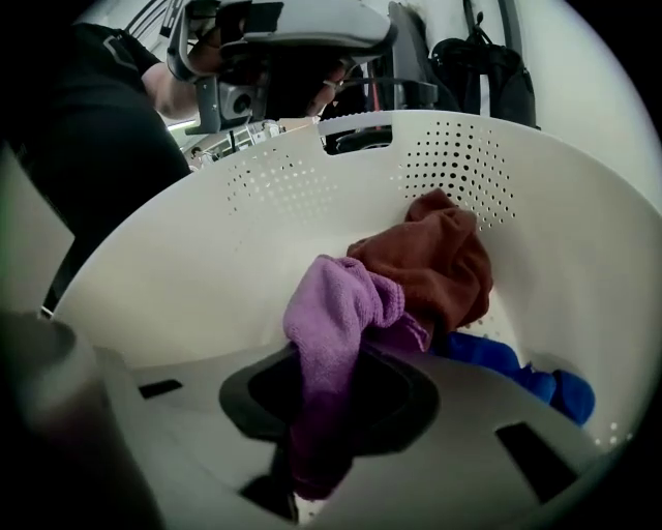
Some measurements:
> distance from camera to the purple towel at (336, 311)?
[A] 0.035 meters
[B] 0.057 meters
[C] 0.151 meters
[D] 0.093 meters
D
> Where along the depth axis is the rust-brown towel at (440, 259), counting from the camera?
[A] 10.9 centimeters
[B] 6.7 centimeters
A
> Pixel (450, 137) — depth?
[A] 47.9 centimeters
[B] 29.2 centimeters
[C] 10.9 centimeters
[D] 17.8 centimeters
C
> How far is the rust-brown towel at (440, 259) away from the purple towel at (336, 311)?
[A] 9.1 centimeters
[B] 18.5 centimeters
A
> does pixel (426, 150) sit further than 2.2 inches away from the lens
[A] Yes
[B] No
A
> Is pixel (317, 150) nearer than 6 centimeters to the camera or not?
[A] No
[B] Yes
A
